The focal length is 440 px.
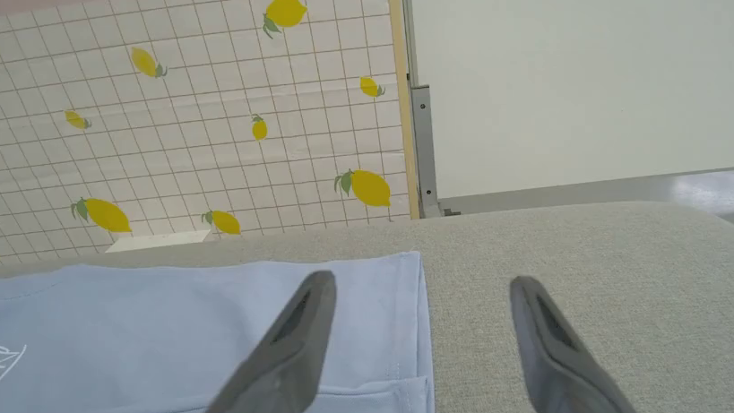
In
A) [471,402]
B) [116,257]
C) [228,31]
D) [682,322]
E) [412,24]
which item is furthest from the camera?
[412,24]

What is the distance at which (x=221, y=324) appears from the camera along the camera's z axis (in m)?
0.332

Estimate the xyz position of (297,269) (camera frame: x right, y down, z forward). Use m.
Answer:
(-0.059, 0.055, 0.389)

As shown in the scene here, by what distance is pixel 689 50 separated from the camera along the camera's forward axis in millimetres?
1001

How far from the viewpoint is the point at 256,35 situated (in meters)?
0.861

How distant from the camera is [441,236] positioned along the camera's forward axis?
42.7 centimetres

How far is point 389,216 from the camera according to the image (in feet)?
3.249

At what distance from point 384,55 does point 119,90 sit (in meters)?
0.517

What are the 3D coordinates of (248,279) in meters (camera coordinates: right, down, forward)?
(-0.099, 0.063, 0.382)

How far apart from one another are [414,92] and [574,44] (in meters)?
0.384

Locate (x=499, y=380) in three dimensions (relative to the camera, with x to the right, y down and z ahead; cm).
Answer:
(7.8, 10.3, 24.9)

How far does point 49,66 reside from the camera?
900mm

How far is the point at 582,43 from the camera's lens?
1.008m

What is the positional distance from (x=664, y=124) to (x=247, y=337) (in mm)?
1169

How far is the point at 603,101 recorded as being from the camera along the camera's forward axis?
3.475ft

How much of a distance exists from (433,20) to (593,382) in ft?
3.410

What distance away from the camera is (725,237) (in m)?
0.371

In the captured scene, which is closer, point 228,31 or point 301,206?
point 228,31

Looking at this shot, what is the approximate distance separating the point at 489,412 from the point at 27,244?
1.209 metres

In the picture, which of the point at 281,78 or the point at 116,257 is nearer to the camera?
the point at 116,257

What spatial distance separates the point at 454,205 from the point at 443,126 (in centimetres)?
21.6

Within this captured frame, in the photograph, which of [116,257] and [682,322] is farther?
[116,257]

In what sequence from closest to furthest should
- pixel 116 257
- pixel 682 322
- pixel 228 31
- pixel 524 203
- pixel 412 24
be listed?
pixel 682 322 < pixel 116 257 < pixel 228 31 < pixel 412 24 < pixel 524 203
